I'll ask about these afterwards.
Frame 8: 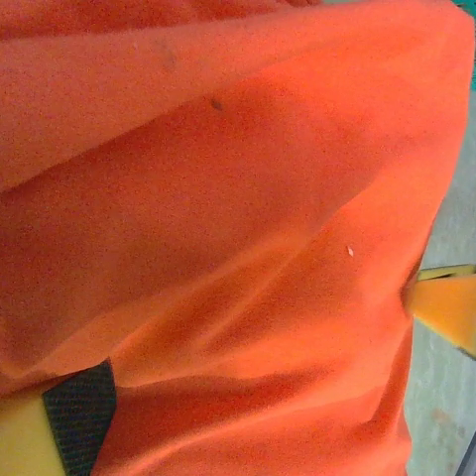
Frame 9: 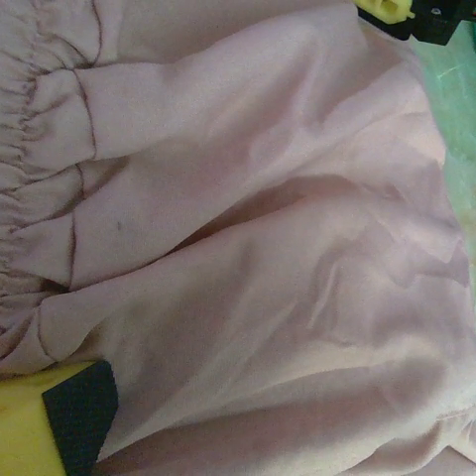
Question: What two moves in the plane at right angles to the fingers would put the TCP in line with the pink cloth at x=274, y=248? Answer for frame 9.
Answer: left by 0.3 inches / up by 0.4 inches

